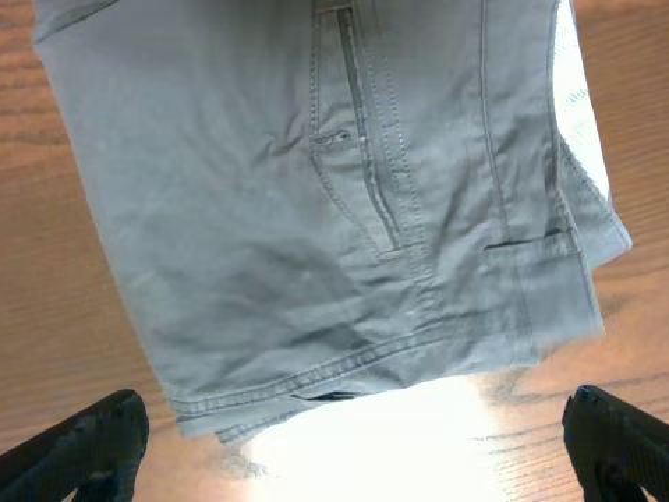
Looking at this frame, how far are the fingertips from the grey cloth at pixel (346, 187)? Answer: 18.8 cm.
